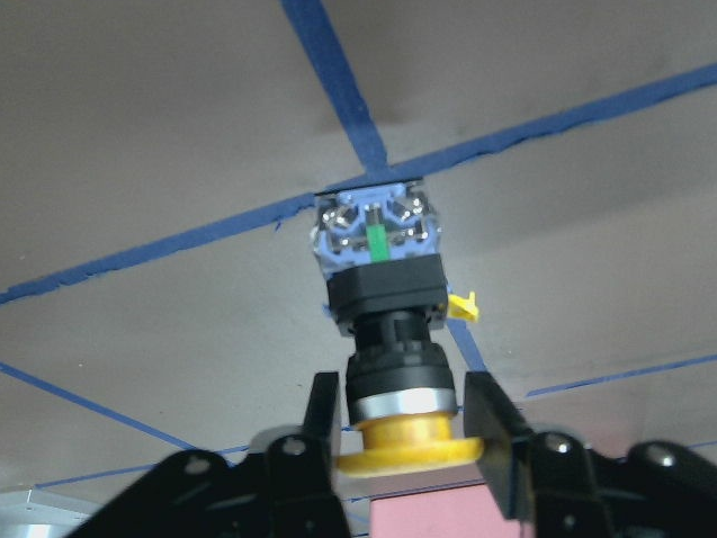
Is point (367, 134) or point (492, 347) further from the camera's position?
point (492, 347)

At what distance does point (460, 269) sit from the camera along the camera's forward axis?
0.241m

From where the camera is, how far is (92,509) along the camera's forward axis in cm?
54.3

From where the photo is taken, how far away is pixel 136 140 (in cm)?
17.2

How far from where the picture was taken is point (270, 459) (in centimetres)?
10.5

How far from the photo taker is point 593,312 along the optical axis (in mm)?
281

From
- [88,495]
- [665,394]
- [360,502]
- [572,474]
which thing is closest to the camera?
[572,474]

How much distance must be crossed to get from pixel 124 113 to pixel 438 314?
0.114 m

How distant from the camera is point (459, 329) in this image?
11.25 inches

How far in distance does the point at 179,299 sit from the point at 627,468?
7.91 inches

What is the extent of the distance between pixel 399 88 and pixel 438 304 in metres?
0.068

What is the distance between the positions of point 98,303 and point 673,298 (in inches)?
11.35

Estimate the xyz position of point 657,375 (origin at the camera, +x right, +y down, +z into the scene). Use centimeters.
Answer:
(20.5, 7.3, 35.7)

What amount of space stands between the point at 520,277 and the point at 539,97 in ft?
0.337

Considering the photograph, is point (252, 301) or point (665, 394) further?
point (665, 394)

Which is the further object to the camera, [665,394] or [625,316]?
[665,394]

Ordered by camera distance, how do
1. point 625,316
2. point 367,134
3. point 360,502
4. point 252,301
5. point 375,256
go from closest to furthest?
point 375,256
point 367,134
point 252,301
point 625,316
point 360,502

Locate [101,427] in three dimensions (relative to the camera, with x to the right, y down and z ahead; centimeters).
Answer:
(-17.9, 11.0, 36.9)

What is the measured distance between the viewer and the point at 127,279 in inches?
9.13

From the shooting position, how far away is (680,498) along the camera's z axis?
9.0 centimetres

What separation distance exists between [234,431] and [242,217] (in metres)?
0.239

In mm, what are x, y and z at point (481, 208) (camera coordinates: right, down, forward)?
(49, -24, 208)

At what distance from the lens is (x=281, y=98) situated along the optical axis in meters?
0.162
